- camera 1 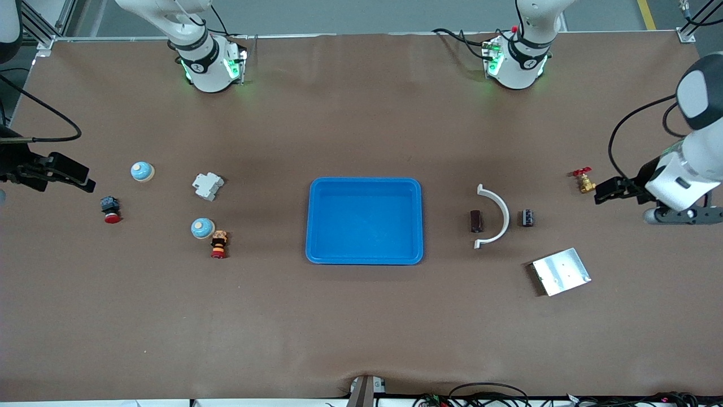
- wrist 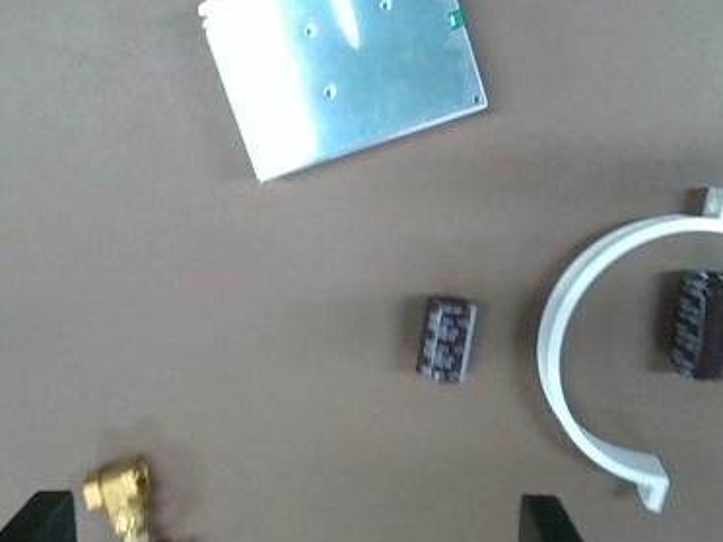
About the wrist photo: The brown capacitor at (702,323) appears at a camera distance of 17 inches.
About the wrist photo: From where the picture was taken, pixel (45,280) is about 18 inches away.
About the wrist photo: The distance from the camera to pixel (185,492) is 19 inches.
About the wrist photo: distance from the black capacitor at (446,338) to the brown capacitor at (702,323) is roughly 6 inches
